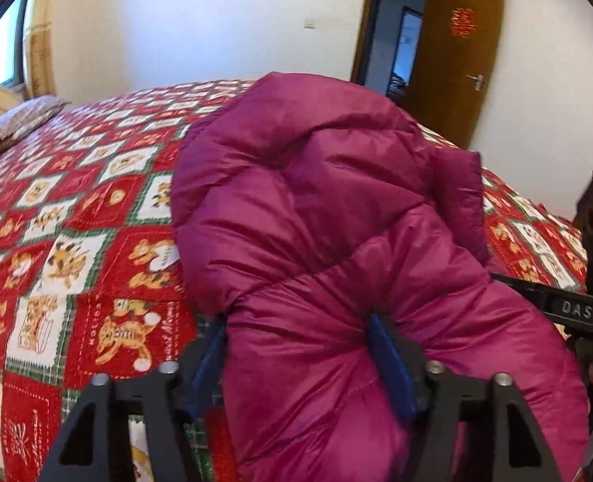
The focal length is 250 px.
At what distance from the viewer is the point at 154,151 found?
30.4 cm

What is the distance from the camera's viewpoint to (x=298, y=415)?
0.260ft

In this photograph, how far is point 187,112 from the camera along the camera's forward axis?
0.488 meters

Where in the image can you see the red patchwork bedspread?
[70, 234]

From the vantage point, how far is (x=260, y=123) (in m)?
0.132

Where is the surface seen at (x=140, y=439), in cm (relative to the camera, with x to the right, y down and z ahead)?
(-7.9, 9.7, 7.8)

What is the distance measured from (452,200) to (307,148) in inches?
3.89

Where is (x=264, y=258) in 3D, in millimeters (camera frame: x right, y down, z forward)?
(-14, 8, 111)

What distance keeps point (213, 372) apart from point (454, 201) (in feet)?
0.540

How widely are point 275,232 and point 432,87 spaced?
2.715 meters

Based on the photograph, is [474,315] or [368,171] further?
[368,171]

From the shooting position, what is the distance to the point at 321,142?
122 millimetres

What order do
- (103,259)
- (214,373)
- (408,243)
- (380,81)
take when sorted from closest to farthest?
(214,373) < (408,243) < (103,259) < (380,81)

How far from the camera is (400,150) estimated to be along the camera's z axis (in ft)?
0.416

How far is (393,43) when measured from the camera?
299.7 centimetres

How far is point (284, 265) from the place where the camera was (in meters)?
0.112

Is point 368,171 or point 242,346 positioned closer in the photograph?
point 242,346

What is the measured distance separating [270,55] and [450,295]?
218.9 centimetres
